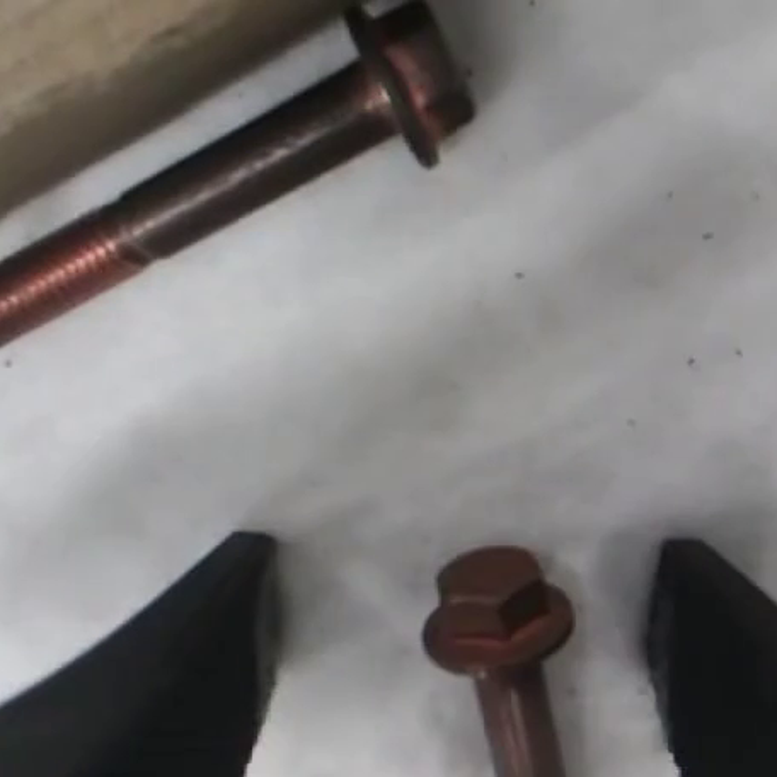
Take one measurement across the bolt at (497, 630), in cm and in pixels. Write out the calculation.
Physical size: about 3.3 cm
Edge pixels: (495, 772), (499, 547)
Apparent size = sqrt((499 - 495)^2 + (772 - 547)^2) = 225 px
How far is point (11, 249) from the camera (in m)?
0.12
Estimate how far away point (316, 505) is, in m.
0.13
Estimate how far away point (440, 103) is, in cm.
9.9
